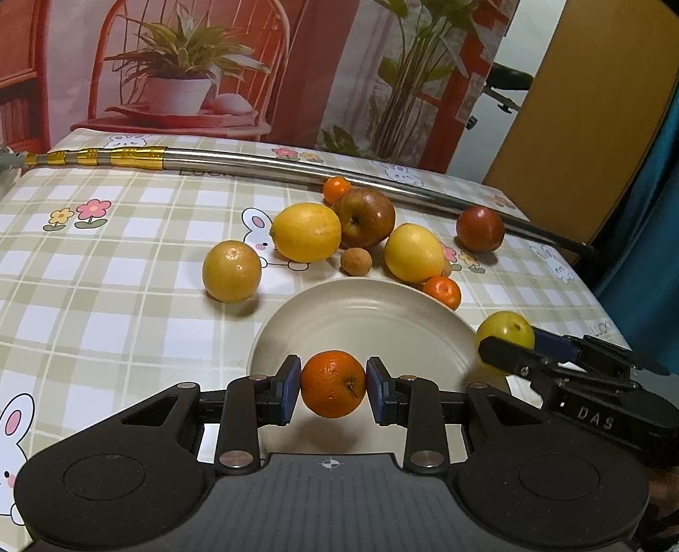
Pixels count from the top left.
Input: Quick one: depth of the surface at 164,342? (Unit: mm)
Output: about 198 mm
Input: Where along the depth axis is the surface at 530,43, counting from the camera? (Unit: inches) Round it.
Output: about 34 in
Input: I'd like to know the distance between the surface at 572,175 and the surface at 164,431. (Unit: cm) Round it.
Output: about 81 cm
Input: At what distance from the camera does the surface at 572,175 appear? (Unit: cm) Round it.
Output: about 57 cm
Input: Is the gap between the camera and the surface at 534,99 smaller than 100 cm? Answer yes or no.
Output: yes
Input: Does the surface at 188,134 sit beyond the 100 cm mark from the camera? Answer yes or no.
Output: no
